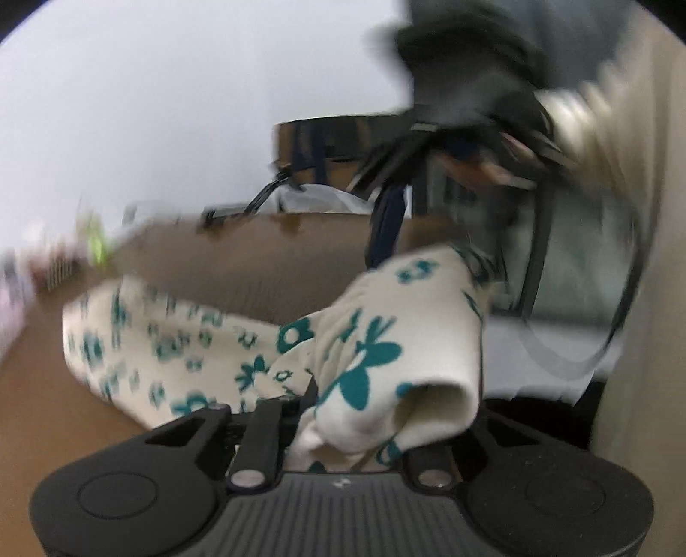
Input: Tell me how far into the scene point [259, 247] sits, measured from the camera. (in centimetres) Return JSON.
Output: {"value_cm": 40.9}
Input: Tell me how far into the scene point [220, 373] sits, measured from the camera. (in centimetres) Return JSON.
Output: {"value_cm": 20.6}
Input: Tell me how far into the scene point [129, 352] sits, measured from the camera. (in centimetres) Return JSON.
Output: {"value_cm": 22.2}
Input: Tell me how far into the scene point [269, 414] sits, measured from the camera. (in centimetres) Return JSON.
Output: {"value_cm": 9.1}
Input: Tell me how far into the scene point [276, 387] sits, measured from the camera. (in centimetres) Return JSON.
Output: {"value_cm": 18.3}
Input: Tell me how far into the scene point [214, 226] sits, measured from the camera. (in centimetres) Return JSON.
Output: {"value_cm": 52.1}
